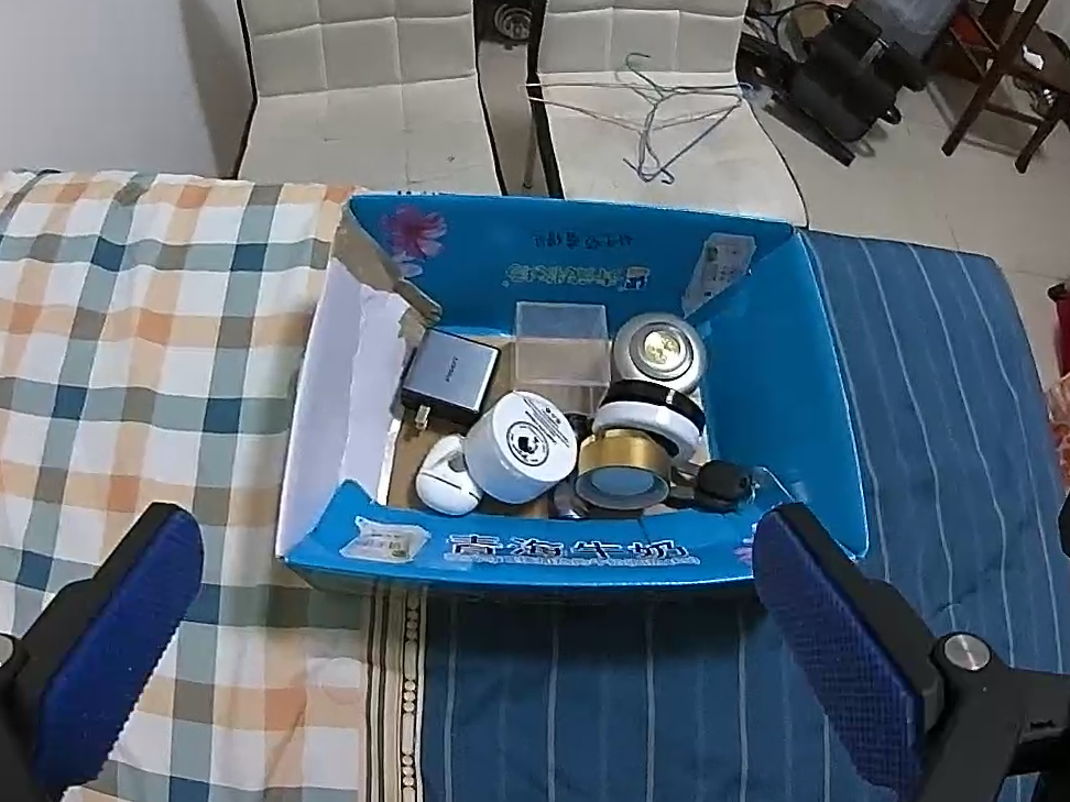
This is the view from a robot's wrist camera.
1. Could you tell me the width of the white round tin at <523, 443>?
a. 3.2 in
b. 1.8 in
a
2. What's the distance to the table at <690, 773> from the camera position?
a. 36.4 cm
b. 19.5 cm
a
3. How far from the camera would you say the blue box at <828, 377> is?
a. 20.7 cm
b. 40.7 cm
b
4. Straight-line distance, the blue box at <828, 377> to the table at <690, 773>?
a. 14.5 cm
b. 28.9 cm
b
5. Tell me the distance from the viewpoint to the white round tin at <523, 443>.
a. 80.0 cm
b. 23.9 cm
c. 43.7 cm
c
